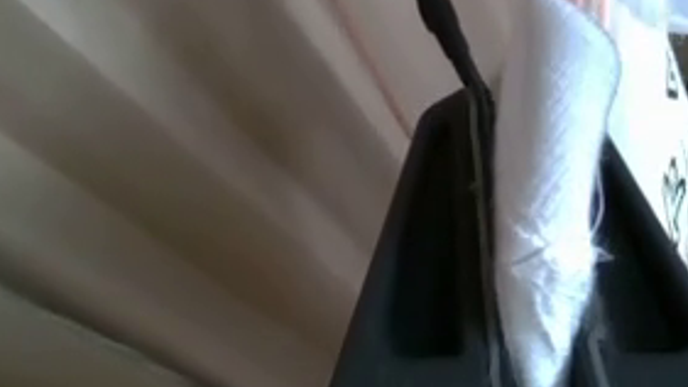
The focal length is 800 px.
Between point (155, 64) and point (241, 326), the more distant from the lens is point (241, 326).
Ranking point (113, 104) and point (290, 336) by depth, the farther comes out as point (290, 336).
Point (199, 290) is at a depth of 0.912 metres.
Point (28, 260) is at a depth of 0.729 metres.
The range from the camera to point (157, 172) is 0.823 metres.
